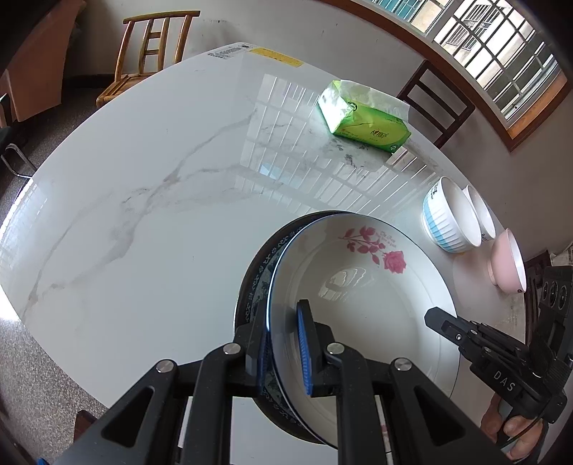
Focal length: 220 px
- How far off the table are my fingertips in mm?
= 41
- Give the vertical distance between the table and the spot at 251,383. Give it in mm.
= 91
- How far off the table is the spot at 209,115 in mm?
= 0
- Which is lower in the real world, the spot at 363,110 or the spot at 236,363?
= spot at 363,110
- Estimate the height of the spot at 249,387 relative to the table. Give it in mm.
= 91
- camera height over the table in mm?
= 169
